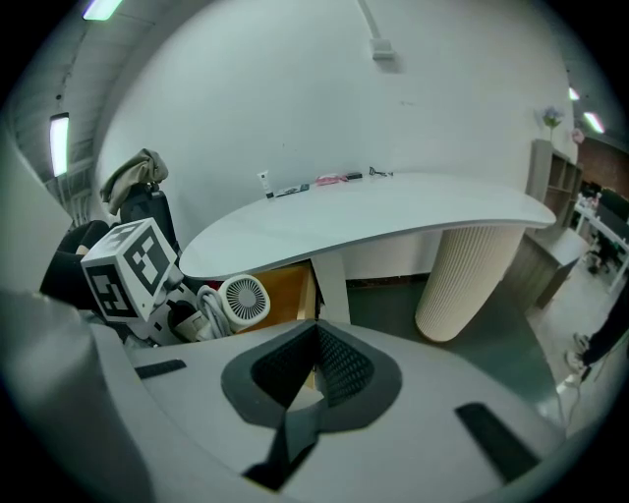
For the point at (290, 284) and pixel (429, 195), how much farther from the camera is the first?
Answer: 4.8 inches
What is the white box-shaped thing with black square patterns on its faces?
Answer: It is a cube covered in black and white visual markers.
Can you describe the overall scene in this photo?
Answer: This is a fisheye view of an indoor room that looks like an office, with a white table with a curved edge against a pale wall. A dark gripper is in the foreground, and a cube with black and white markers is on the left. Shelving and more of the workspace can be seen on the right.
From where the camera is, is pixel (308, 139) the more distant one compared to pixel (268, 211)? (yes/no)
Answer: Yes
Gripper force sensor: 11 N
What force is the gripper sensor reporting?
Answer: The gripper force sensor reports 11 N.
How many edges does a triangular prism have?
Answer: A triangular prism has nine edges.
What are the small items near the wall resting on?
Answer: They are resting on the white tabletop.
